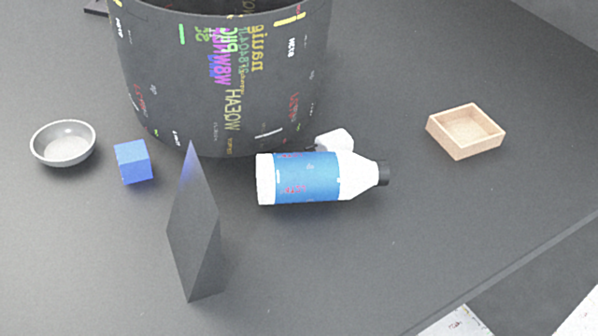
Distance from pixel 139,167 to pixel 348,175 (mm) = 232
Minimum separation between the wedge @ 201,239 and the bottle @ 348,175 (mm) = 65
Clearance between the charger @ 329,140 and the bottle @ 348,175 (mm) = 15
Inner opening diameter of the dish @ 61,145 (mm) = 66
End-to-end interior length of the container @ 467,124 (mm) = 66
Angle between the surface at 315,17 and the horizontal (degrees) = 90
